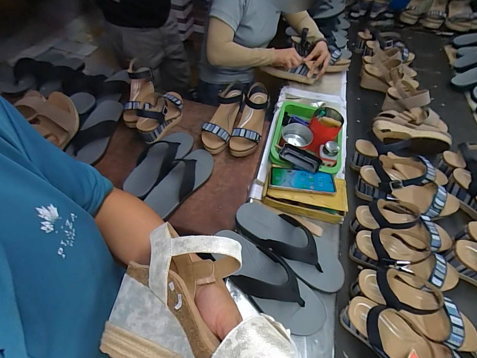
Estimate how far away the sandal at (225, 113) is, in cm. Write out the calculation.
Edges: (236, 81), (211, 154)
Physical size ≈ 25.1 cm
Size in the image = √((236 − 211)² + (154 − 81)²) = 77 px
Focal length ≈ 250 px
Distance from the camera = focal length × physical size ÷ size in the image = 250 × 25.1 ÷ 77 = 81.5 cm
